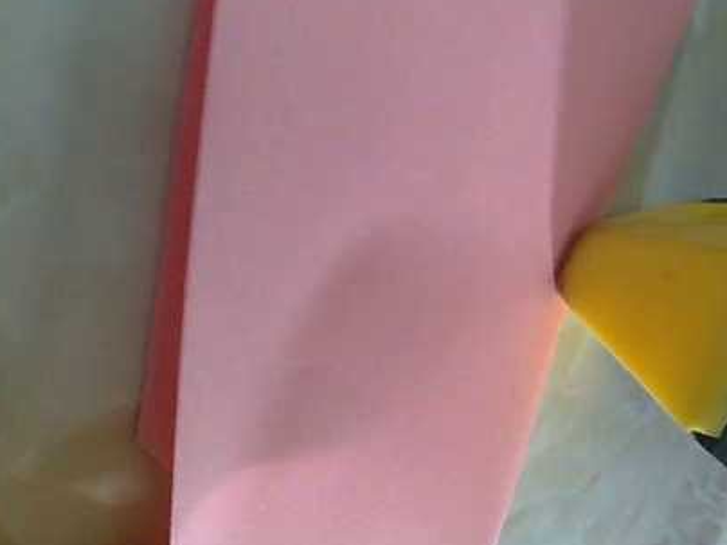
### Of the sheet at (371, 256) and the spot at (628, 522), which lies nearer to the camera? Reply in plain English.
Going with the sheet at (371, 256).

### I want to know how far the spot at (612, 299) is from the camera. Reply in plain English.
The depth is 135 mm.

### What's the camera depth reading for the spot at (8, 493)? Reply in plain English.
I'd say 73 mm.

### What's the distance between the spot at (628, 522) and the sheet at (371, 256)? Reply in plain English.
They're about 178 mm apart.

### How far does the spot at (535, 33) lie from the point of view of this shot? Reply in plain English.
114 mm.

